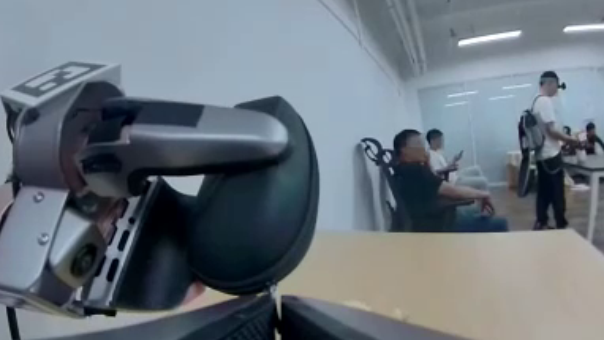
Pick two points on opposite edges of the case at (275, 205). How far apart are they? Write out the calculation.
Actual size: about 5.4 cm
Endpoints: (213, 177), (315, 223)
Size in the image = sqrt((315 - 213)^2 + (223 - 177)^2) = 112 px
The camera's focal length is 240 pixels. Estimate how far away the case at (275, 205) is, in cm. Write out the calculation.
Distance = focal length * actual size / size in the image = 240 * 5.4 / 112 = 11.6 cm
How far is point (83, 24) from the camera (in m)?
0.384
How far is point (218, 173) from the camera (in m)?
0.111
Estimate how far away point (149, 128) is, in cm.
9.7
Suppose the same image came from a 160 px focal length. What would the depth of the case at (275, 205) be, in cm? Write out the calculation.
Distance = focal length * actual size / size in the image = 160 * 5.4 / 112 = 7.7 cm
